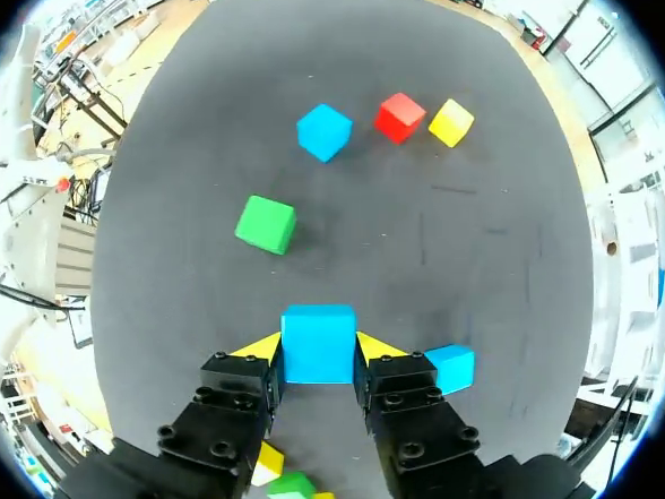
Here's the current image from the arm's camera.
Guess how far pixel column 155, row 267 is from the lens. Report lengths in centimeters. Format: JSON
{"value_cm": 16.5}
Which is the more distant of pixel column 450, row 294 and pixel column 415, row 66? Format: JSON
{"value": "pixel column 415, row 66"}
the depth at pixel column 359, row 283, in centimeters? Format: JSON
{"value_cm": 17.2}
From where this photo was taken, how far away is pixel column 225, row 251, in centimeters? Format: JSON
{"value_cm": 17.0}
Which one is more in the foreground, pixel column 402, row 214 or pixel column 292, row 212? Format: JSON
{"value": "pixel column 292, row 212"}
